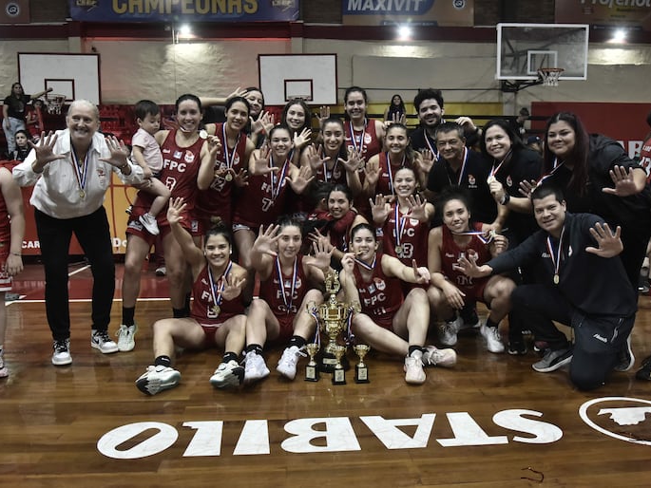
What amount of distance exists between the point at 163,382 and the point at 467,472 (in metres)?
1.83

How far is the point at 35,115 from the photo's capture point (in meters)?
11.4

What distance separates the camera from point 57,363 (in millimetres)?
3857

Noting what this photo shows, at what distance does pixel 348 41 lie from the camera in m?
13.3

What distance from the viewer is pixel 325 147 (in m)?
4.59

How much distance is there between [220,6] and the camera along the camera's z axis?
41.9 feet

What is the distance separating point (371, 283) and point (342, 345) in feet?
1.82

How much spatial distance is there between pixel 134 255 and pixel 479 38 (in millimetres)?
12047

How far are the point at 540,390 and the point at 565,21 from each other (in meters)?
12.9

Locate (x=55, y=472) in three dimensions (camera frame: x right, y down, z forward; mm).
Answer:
(-1190, 1008, 2437)

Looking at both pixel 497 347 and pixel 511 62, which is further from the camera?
pixel 511 62

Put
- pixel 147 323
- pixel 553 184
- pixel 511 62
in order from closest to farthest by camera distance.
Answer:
pixel 553 184 < pixel 147 323 < pixel 511 62

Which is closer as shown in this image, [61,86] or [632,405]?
[632,405]

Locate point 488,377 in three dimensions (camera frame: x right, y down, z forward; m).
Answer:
(1.05, 0.86, 3.53)

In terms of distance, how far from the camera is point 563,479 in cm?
229

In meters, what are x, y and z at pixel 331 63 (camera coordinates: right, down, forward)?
(0.13, -4.14, 12.57)

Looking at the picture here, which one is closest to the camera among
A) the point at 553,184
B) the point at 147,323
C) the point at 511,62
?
the point at 553,184

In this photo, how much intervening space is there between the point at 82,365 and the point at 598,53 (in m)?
14.5

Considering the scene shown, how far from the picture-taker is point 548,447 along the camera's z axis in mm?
2580

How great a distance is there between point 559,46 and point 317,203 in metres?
10.2

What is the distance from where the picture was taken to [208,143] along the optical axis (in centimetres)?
412

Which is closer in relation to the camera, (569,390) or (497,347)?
(569,390)

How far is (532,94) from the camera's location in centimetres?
1400
